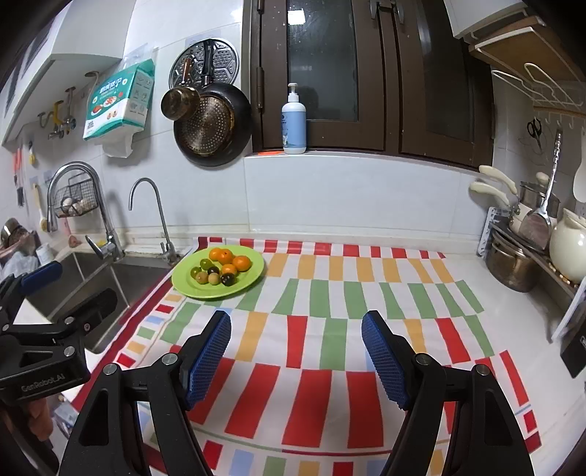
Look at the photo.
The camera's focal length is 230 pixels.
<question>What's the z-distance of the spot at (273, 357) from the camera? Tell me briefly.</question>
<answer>About 0.305 metres.</answer>
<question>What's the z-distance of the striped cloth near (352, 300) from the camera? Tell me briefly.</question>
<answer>About 0.415 metres.</answer>
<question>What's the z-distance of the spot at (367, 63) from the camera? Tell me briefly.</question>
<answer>About 0.421 metres.</answer>
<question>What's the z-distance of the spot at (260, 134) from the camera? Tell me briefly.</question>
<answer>About 0.552 metres.</answer>
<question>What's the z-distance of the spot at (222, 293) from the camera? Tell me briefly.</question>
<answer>About 0.414 metres.</answer>
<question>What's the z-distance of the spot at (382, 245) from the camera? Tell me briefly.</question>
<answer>About 0.577 metres.</answer>
